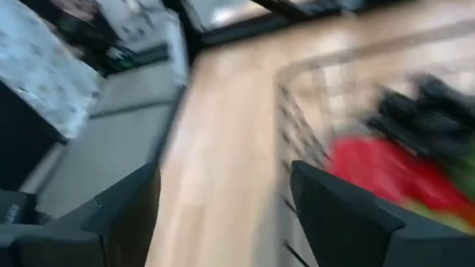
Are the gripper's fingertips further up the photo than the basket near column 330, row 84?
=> no
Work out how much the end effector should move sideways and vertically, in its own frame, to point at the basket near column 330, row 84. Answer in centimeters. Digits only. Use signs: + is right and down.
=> +17.1, +3.5
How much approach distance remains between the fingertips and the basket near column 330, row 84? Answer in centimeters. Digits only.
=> 30.3
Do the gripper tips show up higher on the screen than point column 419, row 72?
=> no
